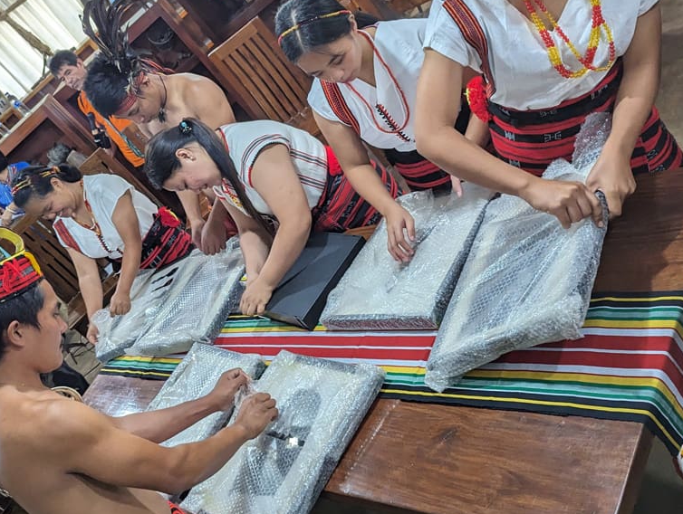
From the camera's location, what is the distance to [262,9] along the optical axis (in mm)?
3731

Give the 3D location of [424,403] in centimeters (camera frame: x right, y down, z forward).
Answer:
(16, 29, 123)

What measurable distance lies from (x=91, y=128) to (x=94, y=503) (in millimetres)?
3357

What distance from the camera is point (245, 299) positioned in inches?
70.4

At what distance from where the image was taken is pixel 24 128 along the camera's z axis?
13.3 feet

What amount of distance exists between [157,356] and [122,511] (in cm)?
83

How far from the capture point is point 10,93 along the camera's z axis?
24.3 ft

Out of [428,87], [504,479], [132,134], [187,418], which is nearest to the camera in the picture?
[504,479]

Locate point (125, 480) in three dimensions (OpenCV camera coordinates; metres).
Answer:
(-0.42, 0.43, 1.16)

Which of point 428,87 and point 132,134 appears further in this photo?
point 132,134

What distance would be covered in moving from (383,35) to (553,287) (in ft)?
3.00

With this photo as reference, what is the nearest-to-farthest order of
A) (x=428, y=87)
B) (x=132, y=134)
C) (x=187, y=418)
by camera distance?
(x=428, y=87) → (x=187, y=418) → (x=132, y=134)

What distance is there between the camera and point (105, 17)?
2.56 meters

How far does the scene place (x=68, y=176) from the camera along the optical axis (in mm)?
2531

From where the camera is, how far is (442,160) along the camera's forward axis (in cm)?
121

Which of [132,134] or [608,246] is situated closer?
[608,246]

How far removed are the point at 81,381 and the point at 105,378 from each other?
1180mm

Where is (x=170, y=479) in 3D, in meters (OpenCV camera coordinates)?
(-0.34, 0.44, 1.20)

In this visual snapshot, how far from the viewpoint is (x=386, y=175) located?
1.98 metres

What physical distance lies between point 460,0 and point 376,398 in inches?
31.7

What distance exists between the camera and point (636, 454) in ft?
3.04

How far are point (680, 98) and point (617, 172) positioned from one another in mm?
1874

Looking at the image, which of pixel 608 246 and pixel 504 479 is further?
pixel 608 246
